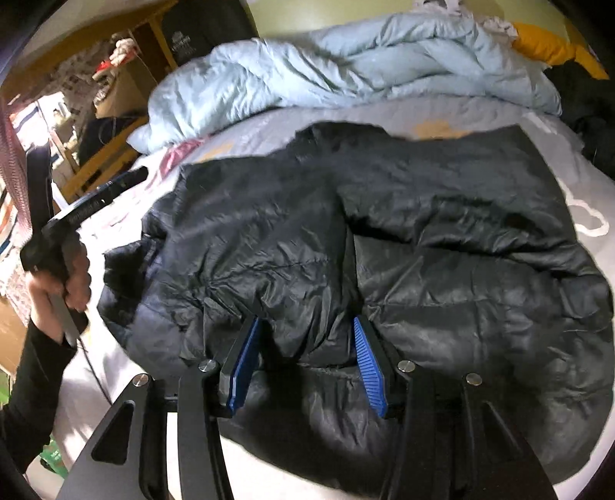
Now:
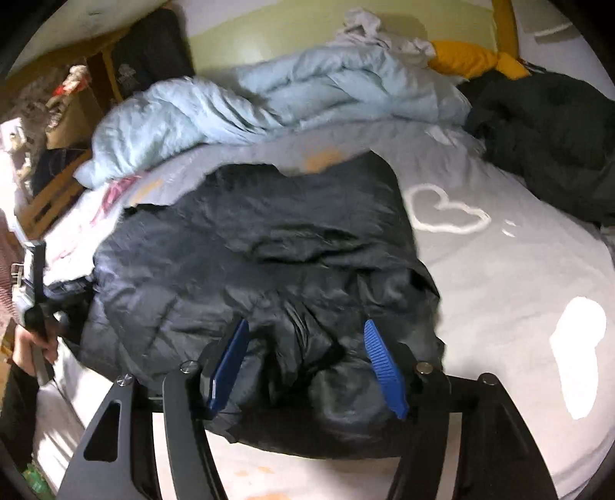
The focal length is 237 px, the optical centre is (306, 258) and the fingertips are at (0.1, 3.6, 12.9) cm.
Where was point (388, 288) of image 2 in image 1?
[588, 299]
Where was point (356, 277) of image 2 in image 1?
[553, 282]
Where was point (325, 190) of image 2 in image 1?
[485, 163]
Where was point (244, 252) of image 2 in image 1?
[398, 230]
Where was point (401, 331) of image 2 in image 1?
[597, 353]
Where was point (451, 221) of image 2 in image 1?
[582, 222]
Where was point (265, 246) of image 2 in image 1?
[431, 225]
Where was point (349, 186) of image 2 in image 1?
[515, 164]
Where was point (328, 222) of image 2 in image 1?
[506, 205]
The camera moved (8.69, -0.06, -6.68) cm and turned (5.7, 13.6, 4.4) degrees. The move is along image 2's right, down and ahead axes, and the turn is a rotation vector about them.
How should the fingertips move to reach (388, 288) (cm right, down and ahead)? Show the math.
Same point in image 1: (588, 299)
Lens distortion: too large to triangulate
Depth ≈ 15.7 cm
Right of the camera ≈ 5.7 cm
Down from the camera ≈ 2.1 cm
Offset = (right, down, depth) - fingertips = (5.7, 2.1, 15.7) - (0.1, 3.6, 12.9) = (5.6, -1.5, 2.8) cm
Between the fingers? no
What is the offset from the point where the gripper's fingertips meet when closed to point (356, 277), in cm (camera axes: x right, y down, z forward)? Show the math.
Same point in image 1: (553, 282)
Lens distortion: too large to triangulate
Depth ≈ 17.8 cm
Right of the camera = (x - centre x) × depth / focal length = (356 - 306) × 17.8 / 237 = 3.8 cm
Down from the camera = (y - centre y) × depth / focal length = (277 - 258) × 17.8 / 237 = 1.4 cm
Offset = (right, down, depth) - fingertips = (3.8, 1.4, 17.8) - (0.1, 3.6, 12.9) = (3.7, -2.2, 4.9) cm
Between the fingers? no
